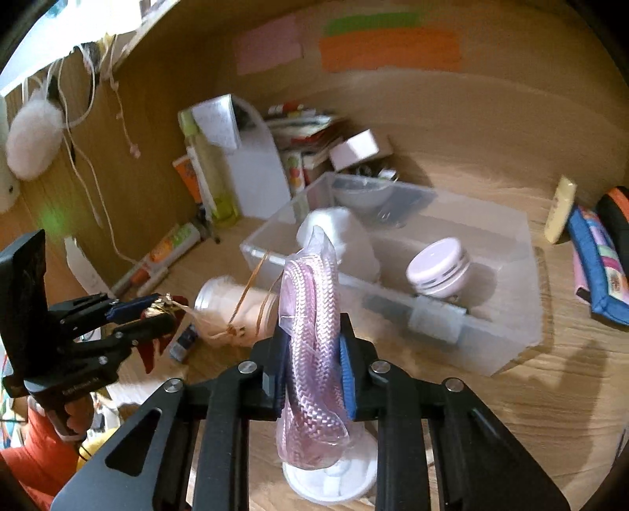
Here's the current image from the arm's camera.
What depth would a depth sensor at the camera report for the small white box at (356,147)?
29.6 centimetres.
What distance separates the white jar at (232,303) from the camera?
19.2 centimetres.
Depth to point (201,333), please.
18.2 centimetres.
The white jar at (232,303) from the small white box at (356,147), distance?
24.8 centimetres.
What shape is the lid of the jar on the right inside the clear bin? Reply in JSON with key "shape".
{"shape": "round"}
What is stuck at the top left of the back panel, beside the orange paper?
It is a pink sticky note.
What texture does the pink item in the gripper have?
It has a braided, woven texture under shiny clear plastic.
